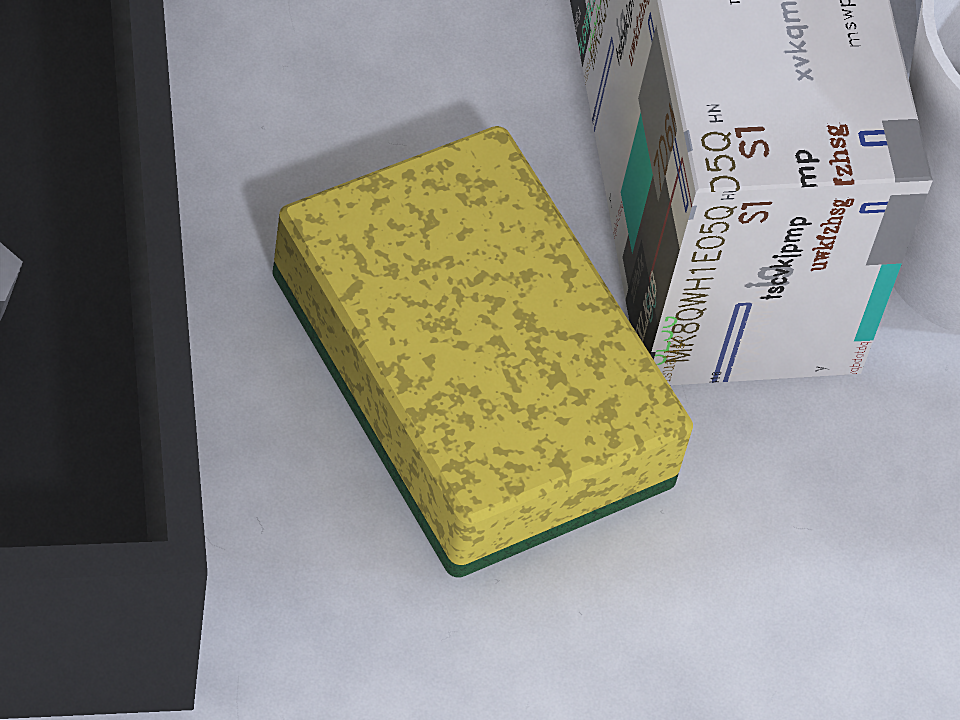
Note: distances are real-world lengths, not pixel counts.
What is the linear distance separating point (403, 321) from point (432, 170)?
0.166 ft

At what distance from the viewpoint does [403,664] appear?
39.30 inches

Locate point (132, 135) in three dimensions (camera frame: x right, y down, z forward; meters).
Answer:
(-0.093, -0.060, 1.015)

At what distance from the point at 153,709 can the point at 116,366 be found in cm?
10.4

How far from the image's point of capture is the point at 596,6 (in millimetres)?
1082

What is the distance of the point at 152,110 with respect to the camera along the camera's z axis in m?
0.992

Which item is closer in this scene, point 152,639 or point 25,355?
point 152,639

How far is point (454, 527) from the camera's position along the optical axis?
39.13 inches

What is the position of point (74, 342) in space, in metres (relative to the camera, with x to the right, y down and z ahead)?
(-0.111, -0.005, 1.036)

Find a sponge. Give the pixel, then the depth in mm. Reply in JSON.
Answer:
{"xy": [479, 350], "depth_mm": 1014}

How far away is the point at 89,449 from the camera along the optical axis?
1019 millimetres

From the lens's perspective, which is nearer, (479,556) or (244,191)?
(479,556)

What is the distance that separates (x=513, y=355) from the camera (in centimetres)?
101.5

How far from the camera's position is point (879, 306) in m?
1.032

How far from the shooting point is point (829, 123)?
3.235 ft

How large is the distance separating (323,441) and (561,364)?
70 millimetres

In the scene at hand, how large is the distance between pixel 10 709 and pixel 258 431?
110mm
